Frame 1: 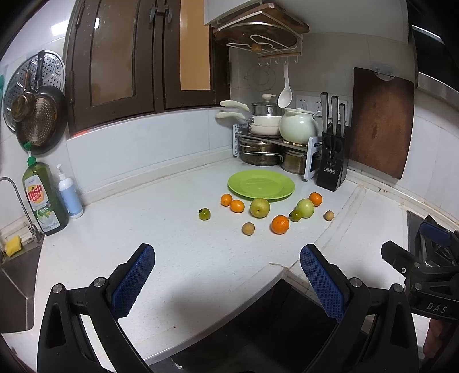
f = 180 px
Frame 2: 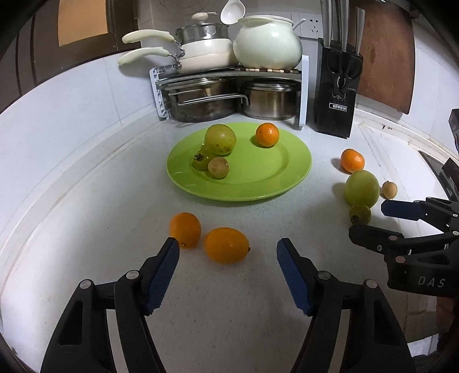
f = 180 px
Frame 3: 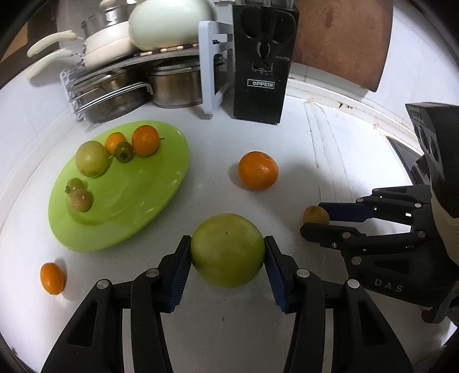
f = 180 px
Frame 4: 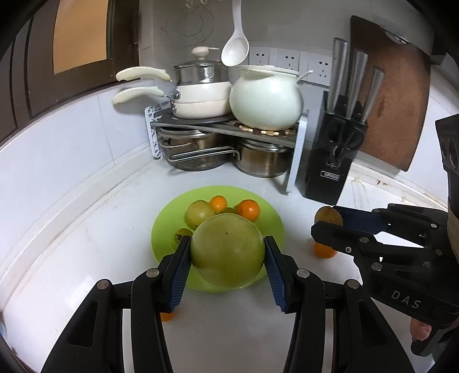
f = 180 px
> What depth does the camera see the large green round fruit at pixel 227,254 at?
Roughly 8.9 cm from the viewpoint.
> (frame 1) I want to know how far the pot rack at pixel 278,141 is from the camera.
It's roughly 65.1 cm from the lens.
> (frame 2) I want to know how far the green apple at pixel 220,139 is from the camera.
The depth is 25.1 cm.
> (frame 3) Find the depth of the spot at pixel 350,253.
Roughly 8.9 cm from the viewpoint.
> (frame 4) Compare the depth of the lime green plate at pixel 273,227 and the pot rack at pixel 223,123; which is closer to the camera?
I'd say the lime green plate.
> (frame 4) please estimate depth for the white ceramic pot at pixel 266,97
Maybe 27.0 cm.
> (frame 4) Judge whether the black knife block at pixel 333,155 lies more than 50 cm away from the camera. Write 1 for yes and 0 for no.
0
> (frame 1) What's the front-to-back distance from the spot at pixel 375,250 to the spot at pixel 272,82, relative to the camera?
About 39.3 cm further away.
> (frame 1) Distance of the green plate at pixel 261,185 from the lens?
That's 58.6 cm.
